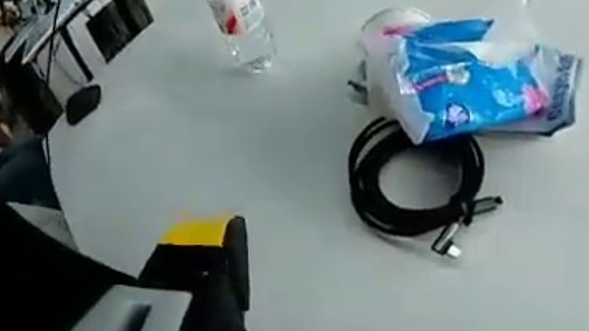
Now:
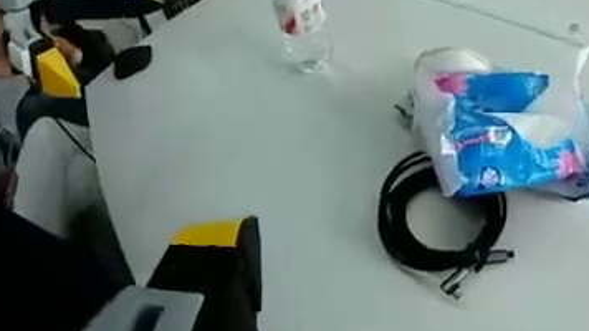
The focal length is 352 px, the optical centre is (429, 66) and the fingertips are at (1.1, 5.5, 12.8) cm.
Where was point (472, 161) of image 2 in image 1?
[435, 99]
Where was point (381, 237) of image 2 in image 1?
[357, 210]
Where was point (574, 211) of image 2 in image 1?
[552, 145]
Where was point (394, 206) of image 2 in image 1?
[366, 178]
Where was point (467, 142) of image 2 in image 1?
[426, 83]
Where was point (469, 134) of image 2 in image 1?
[426, 76]
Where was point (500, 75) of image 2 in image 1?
[446, 24]
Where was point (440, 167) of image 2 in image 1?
[403, 114]
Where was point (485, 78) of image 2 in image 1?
[431, 27]
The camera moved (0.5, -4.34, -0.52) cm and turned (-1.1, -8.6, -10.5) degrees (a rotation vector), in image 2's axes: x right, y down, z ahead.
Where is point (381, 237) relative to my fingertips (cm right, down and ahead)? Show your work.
Same point in image 1: (357, 210)
Lens distortion: too large to triangulate
Estimated depth ≈ 26.4 cm
Right of the camera ≈ -4.0 cm
Down from the camera ≈ 14.1 cm
From the fingertips = (right, down, depth) - fingertips = (-4.0, 14.1, 26.4) - (1.1, 5.5, 12.8) = (-5.1, 8.6, 13.6) cm
Between the fingers? no
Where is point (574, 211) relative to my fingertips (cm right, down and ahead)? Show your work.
Same point in image 1: (552, 145)
Lens distortion: too large to triangulate
Estimated depth ≈ 27.6 cm
Right of the camera ≈ 12.9 cm
Down from the camera ≈ 12.9 cm
From the fingertips = (right, down, depth) - fingertips = (12.9, 12.9, 27.6) - (1.1, 5.5, 12.8) = (11.8, 7.4, 14.8) cm
Between the fingers? no
